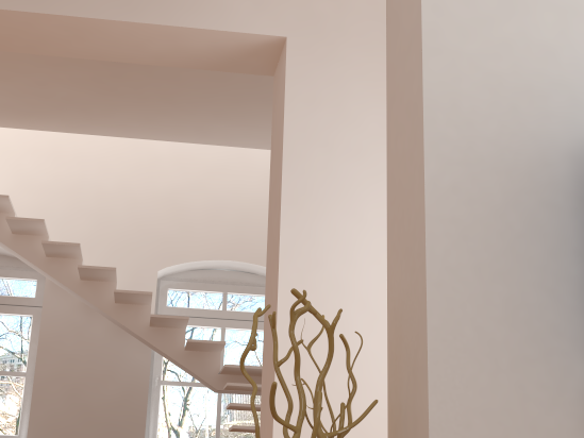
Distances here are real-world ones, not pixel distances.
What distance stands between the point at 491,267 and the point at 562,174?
12.0 inches

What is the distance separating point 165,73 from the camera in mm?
6431

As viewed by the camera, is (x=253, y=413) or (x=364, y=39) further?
(x=364, y=39)

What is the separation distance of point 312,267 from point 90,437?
164 inches

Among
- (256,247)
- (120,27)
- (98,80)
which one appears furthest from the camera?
(256,247)

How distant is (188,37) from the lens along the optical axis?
16.6 ft

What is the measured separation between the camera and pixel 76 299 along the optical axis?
8385mm

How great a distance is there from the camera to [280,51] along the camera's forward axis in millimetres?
5202

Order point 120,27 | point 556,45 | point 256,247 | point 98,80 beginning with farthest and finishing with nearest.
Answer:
point 256,247, point 98,80, point 120,27, point 556,45

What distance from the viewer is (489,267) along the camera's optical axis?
2.20 m

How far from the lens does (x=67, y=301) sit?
27.4 feet

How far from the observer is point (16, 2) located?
4844mm

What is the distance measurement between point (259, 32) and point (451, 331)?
3177 mm

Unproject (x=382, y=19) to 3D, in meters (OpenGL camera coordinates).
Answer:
(0.50, 1.10, -5.16)

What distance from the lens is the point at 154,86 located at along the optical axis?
6.64 m

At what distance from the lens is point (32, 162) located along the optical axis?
868 centimetres

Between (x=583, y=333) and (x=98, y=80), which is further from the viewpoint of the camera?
(x=98, y=80)

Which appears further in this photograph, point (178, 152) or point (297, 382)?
point (178, 152)

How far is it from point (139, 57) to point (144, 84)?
130 centimetres

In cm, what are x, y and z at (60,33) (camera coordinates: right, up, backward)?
(-126, 101, -506)

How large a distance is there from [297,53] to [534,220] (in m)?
2.95

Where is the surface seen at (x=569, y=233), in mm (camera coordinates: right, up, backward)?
(654, -33, -2259)

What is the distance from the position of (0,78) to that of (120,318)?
2.25 metres
